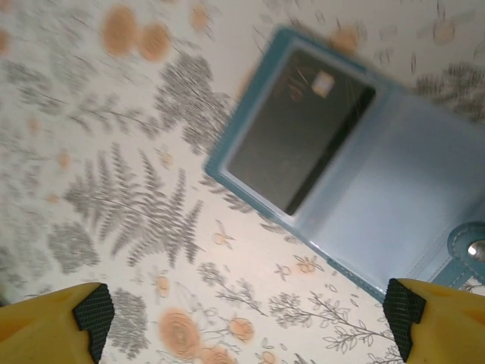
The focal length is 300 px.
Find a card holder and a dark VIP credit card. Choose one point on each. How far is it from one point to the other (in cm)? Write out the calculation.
Card holder: pixel (369, 172), depth ≈ 15.9 cm
Dark VIP credit card: pixel (315, 102), depth ≈ 16.8 cm
Offset across the image ≈ 4.8 cm
Depth offset = 16.8 - 15.9 = 0.9 cm
Distance = sqrt(offset across the image^2 + depth offset^2) = sqrt(4.8^2 + 0.9^2) = 4.9 cm
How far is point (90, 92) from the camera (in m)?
0.260
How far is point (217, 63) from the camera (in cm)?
20.5
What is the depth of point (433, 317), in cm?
7.1
